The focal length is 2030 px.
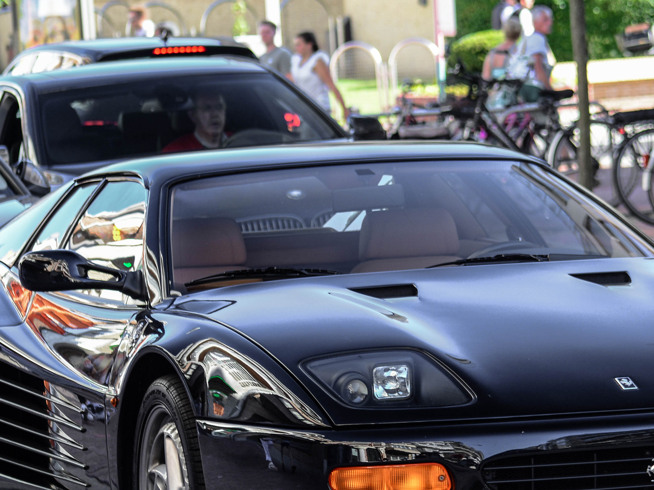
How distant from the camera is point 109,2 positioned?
6983 cm

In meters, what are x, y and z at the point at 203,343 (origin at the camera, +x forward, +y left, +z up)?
(5.27, 0.32, -0.26)

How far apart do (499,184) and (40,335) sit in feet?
4.89

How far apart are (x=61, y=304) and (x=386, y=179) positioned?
107cm

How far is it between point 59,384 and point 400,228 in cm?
110

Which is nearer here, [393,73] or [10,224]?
[10,224]

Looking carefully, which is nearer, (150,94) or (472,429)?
(472,429)

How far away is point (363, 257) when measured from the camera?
595 cm

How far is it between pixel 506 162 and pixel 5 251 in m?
1.76

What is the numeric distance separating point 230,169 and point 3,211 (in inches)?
137

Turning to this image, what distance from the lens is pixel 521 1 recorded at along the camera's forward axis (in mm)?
23958

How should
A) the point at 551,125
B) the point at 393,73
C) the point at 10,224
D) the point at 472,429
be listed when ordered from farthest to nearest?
the point at 393,73 > the point at 551,125 > the point at 10,224 > the point at 472,429

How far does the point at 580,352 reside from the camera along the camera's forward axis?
515 centimetres

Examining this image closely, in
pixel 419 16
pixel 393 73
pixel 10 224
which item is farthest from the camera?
pixel 419 16

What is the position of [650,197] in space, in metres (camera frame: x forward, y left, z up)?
(16.69, -2.67, 0.39)

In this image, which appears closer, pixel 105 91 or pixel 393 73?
pixel 105 91

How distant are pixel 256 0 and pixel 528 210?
71749 millimetres

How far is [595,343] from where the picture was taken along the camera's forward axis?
519 centimetres

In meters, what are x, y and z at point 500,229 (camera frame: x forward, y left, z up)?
(6.19, -0.53, 0.05)

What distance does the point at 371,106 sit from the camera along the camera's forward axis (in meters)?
52.7

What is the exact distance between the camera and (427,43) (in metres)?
38.0

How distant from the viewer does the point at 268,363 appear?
507 centimetres

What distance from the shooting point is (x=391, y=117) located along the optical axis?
82.0 feet
